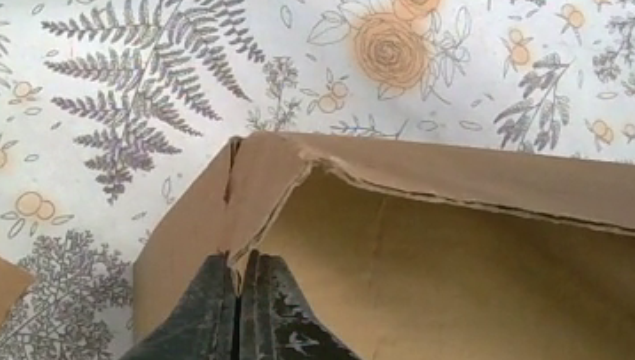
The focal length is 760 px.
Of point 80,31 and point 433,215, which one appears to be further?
point 80,31

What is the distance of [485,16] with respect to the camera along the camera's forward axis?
16.71 inches

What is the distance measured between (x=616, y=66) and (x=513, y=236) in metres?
0.29

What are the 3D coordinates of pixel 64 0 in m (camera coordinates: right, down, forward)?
(-0.118, -0.084, 0.348)

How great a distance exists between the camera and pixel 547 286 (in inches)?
7.61

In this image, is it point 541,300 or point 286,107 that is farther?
point 286,107

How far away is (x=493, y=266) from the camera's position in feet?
0.62

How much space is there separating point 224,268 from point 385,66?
0.28 m

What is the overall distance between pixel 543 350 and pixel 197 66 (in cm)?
22.5

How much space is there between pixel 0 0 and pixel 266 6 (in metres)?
0.13

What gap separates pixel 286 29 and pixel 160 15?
6.3cm

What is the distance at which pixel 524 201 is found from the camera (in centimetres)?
14.1

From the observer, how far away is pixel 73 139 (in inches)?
13.11

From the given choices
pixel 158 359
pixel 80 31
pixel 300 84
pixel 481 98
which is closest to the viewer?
pixel 158 359

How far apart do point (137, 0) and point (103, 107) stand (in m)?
0.06

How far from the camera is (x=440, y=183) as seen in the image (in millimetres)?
137

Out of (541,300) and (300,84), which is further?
(300,84)

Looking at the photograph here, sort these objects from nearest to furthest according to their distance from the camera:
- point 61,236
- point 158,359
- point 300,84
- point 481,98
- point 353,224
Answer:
point 158,359 → point 353,224 → point 61,236 → point 300,84 → point 481,98

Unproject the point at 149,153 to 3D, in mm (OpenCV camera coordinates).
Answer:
(-77, -12, 343)

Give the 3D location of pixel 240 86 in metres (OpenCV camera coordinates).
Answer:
(-0.038, -0.045, 0.366)

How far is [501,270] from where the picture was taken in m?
0.19

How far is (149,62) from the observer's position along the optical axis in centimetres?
35.4

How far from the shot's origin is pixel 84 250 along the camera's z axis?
12.70 inches
